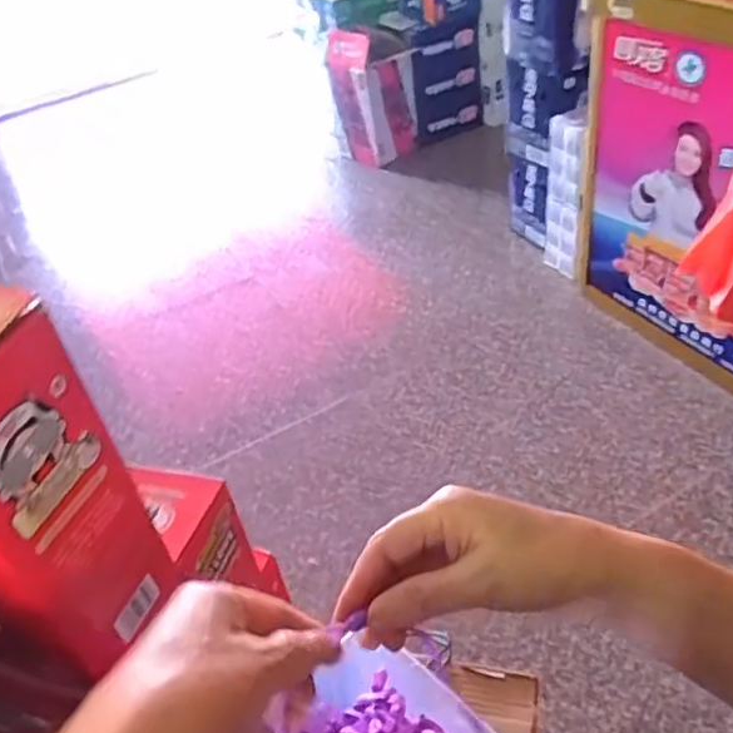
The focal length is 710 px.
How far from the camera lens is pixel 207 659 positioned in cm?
25.1

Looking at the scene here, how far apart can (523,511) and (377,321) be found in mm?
1560

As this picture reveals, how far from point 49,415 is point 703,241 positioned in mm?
1204

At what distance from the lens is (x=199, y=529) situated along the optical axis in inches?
26.67

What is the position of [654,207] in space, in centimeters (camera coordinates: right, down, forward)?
(62.0, -34.2, 151.4)

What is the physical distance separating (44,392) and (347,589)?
21.7cm

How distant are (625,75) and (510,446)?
0.815 metres

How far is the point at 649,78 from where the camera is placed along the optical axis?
1392mm

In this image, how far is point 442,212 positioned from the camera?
7.935ft

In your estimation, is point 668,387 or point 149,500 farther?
point 668,387

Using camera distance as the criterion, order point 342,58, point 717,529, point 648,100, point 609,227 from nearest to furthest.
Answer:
point 717,529 < point 648,100 < point 609,227 < point 342,58

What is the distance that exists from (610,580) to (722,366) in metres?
1.371

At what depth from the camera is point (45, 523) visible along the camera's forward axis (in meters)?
0.434

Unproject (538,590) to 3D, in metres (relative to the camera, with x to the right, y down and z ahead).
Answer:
(0.080, 0.104, 0.326)

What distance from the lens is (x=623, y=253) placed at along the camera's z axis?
1661 millimetres

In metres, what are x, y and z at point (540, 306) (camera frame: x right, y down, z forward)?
(0.468, -0.161, 1.900)

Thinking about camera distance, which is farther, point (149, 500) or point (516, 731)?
point (516, 731)

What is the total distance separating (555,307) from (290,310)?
737 millimetres

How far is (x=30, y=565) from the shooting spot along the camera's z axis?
0.429 metres

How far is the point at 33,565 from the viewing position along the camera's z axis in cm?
43.1

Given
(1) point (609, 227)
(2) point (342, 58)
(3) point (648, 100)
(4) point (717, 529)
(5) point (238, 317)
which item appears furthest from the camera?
(2) point (342, 58)

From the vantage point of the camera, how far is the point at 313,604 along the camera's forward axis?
1.258m

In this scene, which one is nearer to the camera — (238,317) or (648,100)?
(648,100)
